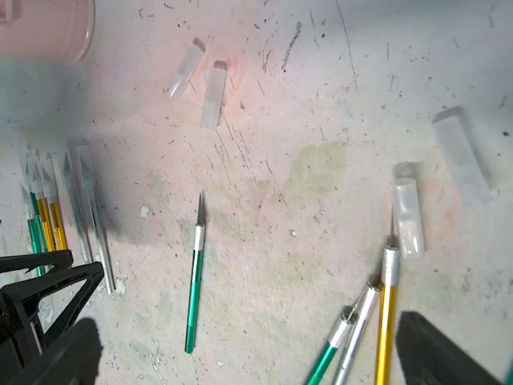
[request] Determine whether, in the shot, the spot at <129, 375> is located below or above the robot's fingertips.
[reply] Below.
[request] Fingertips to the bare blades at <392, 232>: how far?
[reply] ~11.8 cm.
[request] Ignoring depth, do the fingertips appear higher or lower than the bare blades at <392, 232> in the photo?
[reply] Lower.
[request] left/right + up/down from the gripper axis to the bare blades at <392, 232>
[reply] 8.5 cm right, 2.9 cm down.
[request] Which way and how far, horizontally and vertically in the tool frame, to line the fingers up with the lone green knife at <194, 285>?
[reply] 4.0 cm left, 11.9 cm down.
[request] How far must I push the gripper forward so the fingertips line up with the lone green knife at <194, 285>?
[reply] ~12.1 cm.
